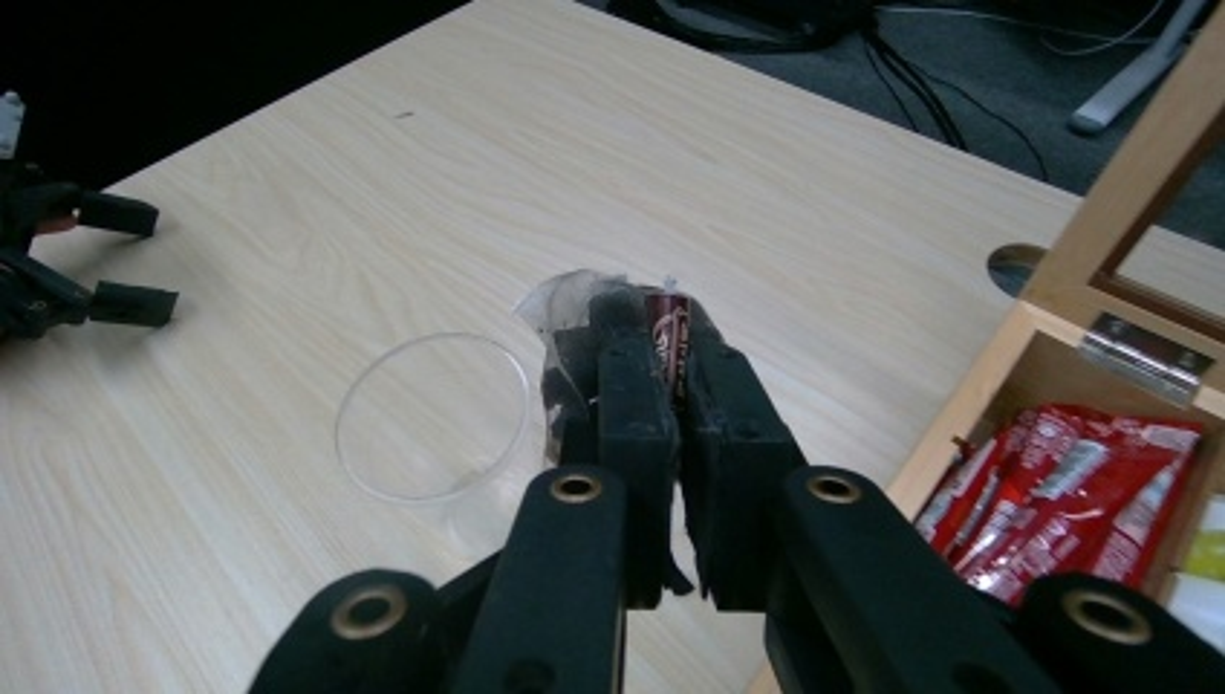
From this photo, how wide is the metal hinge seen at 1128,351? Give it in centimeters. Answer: 1.9
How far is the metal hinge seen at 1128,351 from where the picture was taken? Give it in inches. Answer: 9.5
